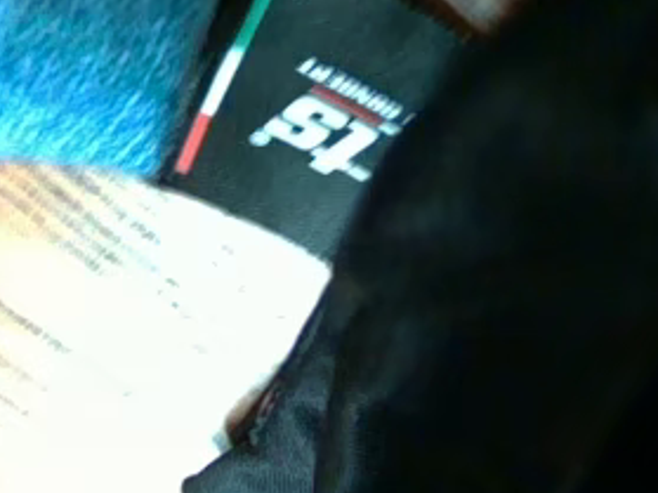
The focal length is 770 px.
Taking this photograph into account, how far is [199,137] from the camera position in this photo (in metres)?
0.080

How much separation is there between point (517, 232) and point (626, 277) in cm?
1.1

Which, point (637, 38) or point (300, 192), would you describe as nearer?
point (637, 38)

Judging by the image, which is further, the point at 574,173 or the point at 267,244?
the point at 267,244

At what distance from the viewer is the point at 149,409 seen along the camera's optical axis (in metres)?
0.110

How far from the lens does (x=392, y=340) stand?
0.264 feet

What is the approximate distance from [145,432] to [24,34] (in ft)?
0.242

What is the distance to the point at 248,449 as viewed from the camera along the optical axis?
10.7 cm

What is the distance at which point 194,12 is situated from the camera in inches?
2.25

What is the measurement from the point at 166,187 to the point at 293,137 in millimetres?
18

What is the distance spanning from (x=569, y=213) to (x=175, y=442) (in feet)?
0.225

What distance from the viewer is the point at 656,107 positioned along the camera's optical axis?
64mm

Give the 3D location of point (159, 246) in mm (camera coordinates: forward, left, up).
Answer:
(94, 20, 0)

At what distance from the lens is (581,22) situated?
0.208 feet

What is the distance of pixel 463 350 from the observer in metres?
0.078

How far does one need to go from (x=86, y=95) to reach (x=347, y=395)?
0.144 feet

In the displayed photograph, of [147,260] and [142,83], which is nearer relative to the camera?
[142,83]

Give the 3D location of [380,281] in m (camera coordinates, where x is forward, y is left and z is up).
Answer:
(0.081, -0.006, -0.004)

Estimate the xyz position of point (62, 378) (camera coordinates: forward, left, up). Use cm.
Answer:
(11.2, 3.8, -1.9)

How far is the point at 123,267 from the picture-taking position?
0.098 metres
